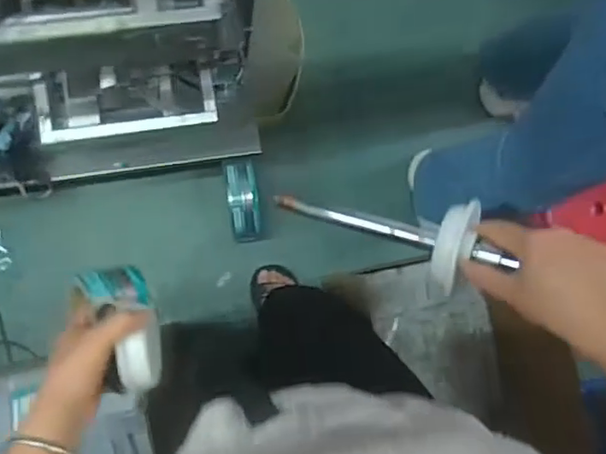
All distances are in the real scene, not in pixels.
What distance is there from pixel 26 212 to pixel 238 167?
530 mm

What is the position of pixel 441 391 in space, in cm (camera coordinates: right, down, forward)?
(29.0, 34.5, 120.5)

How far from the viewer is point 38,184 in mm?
1166

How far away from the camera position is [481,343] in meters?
1.203

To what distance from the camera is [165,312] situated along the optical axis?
4.276 feet

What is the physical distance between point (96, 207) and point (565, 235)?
1225mm

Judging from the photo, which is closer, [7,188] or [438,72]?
[7,188]

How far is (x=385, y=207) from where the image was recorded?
5.555ft

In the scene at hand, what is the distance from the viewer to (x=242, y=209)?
1193 mm

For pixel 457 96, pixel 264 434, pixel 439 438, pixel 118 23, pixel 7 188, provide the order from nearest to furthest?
pixel 439 438
pixel 264 434
pixel 118 23
pixel 7 188
pixel 457 96

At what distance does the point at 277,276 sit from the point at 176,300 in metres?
0.241

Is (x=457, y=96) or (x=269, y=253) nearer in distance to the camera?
(x=269, y=253)

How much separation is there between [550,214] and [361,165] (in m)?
0.652

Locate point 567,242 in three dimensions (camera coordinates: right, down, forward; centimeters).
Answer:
(20.0, 1.2, 43.7)

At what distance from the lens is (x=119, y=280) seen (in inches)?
22.41

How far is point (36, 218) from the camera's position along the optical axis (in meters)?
1.335

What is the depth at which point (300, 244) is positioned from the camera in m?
1.328

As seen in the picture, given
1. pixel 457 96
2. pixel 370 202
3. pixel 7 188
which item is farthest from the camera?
pixel 370 202

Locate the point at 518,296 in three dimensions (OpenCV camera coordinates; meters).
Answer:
(0.166, 0.054, 0.446)

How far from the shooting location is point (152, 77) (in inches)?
29.89

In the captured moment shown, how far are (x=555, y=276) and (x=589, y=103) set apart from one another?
0.349 meters

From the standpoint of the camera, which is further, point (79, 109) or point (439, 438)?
point (79, 109)

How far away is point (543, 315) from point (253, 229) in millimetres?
846
